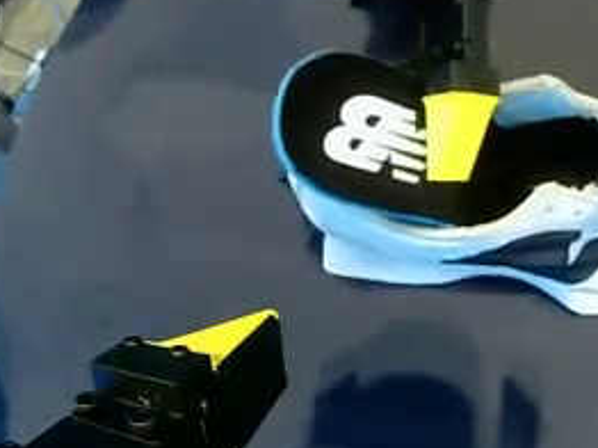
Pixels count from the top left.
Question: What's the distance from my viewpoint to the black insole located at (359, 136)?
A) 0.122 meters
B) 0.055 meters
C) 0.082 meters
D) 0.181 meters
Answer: D

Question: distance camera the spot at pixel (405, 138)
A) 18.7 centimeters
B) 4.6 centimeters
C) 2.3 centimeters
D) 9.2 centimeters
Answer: A

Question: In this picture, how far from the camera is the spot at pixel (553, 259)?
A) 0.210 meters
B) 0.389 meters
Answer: A

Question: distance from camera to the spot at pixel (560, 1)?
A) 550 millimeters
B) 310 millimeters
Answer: B

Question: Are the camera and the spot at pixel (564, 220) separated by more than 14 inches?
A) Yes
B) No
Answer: B

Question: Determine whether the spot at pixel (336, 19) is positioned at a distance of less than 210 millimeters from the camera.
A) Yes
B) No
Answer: B

